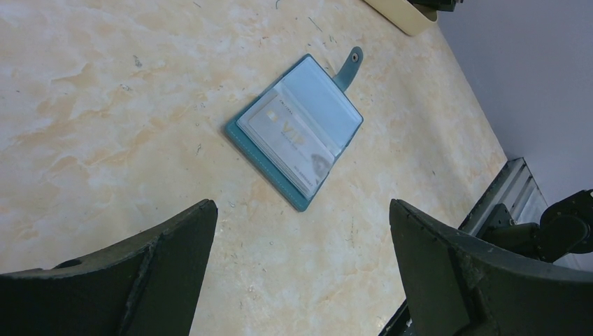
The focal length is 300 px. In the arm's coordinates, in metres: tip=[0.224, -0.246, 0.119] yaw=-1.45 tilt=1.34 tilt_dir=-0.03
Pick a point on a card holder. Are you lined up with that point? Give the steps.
Card holder: at (293, 129)
Where the gripper would land if lowered straight down: (225, 241)
Error right in the image ≈ 0.049 m
Error up in the image ≈ 0.108 m
Image right, in the arm's axes = (cos(yaw), sin(yaw)) = (cos(-1.45), sin(-1.45)) = (0.121, -0.993)
Image up, in the arm's axes = (-sin(yaw), cos(yaw)) = (0.993, 0.121)
Move = error right × image right + error up × image up = 0.049 × (0.121, -0.993) + 0.108 × (0.993, 0.121) = (0.113, -0.036) m
Target = tip + move = (0.224, -0.246) + (0.113, -0.036) = (0.337, -0.282) m
Distance to move = √(0.113² + (-0.036)²) = 0.119 m
Lined up (within 0.02 m)? 0.119 ≥ 0.02, so no
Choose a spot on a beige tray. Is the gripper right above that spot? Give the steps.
Beige tray: at (410, 17)
Where the gripper would land if lowered straight down: (225, 241)
Error right in the image ≈ 0.246 m
Error up in the image ≈ 0.368 m
Image right, in the arm's axes = (cos(yaw), sin(yaw)) = (cos(-1.45), sin(-1.45)) = (0.121, -0.993)
Image up, in the arm's axes = (-sin(yaw), cos(yaw)) = (0.993, 0.121)
Move = error right × image right + error up × image up = 0.246 × (0.121, -0.993) + 0.368 × (0.993, 0.121) = (0.395, -0.200) m
Target = tip + move = (0.224, -0.246) + (0.395, -0.200) = (0.619, -0.446) m
Distance to move = √(0.395² + (-0.200)²) = 0.443 m
Lined up (within 0.02 m)? 0.443 ≥ 0.02, so no
